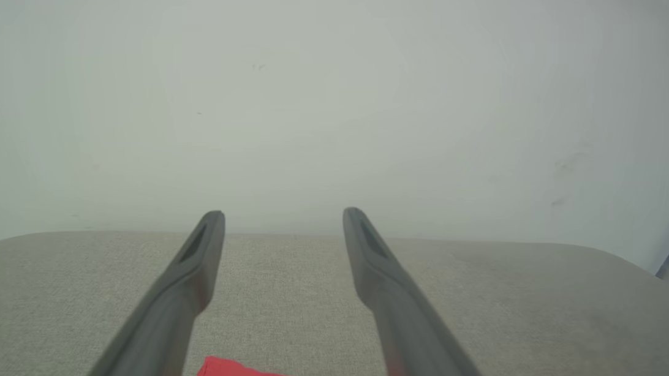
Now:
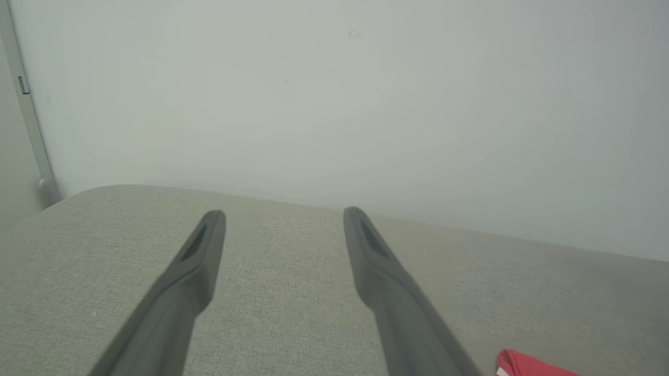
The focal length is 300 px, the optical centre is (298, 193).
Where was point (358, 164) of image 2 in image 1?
[277, 186]
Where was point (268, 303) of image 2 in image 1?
hidden
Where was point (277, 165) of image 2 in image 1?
[199, 194]
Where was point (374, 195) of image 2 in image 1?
[297, 213]
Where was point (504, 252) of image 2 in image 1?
[404, 257]
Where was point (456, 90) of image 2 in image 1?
[356, 112]
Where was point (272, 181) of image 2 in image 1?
[196, 211]
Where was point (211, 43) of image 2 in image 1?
[114, 81]
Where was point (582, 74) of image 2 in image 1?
[459, 91]
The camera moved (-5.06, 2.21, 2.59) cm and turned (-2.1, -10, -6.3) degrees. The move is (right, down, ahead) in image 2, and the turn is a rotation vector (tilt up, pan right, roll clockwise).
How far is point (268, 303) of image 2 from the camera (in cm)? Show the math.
Match in image 1: hidden, so can't triangulate
Depth ≈ 27.1 cm
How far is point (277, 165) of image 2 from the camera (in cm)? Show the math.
Match in image 1: (199, 194)
Lens distortion: small
Without the rotation = (199, 194) rotated by (2.1, 10, 6.3) degrees = (255, 176)
Shift in x = 255 − 277 = -22 px
Pixels from centre = 255 − 298 = -43 px
Depth = (focal length × move right − pixels from centre × move ahead) ÷ shift = (300 × (-5.06) − (-43) × 2.59) ÷ (-22) = (-1518 − (-111.37)) ÷ (-22) = -1406.63 ÷ (-22) = 63.9 cm
